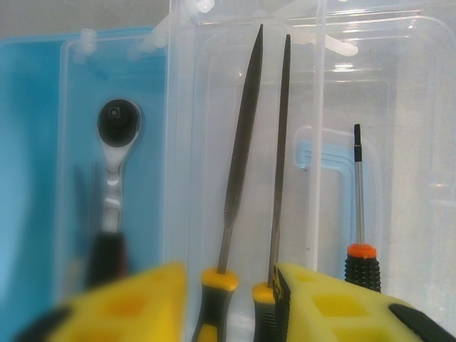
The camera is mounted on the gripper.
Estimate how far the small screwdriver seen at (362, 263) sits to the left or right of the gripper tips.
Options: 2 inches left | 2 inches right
2 inches right
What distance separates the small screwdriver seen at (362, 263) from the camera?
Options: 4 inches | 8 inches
4 inches
